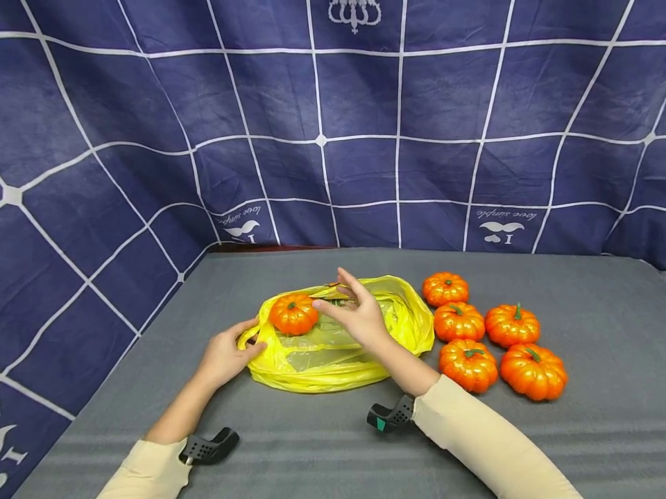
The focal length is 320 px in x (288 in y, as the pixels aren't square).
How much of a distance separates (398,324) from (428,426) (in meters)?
0.207

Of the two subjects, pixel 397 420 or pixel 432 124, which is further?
pixel 432 124

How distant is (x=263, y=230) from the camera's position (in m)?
0.770

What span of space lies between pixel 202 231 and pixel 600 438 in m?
0.836

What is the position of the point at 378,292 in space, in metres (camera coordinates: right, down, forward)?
(0.089, 0.094, 0.618)

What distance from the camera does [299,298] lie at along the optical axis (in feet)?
1.869

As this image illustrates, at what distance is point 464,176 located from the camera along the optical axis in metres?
0.618

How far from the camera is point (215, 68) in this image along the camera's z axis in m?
0.558

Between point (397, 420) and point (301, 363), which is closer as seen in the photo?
point (397, 420)

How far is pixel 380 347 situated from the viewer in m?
0.406

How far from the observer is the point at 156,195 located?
608 mm

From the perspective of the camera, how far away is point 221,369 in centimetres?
44.8

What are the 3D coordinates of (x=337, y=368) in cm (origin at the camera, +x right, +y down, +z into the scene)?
(0.7, 19.4, 46.6)

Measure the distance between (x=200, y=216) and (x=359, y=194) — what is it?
0.397 m

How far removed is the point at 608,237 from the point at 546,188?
0.208 meters

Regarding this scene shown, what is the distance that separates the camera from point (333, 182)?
0.648m

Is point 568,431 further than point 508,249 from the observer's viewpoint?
No

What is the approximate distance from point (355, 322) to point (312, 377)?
0.413 feet

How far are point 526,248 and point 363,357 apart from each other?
492 mm

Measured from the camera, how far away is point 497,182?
61.1cm

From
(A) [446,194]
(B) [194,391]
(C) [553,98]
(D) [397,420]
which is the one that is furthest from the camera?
(A) [446,194]

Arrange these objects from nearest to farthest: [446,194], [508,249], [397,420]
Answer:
[397,420] < [446,194] < [508,249]

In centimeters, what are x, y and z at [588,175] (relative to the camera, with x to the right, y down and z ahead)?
(48.3, -15.4, 57.9)
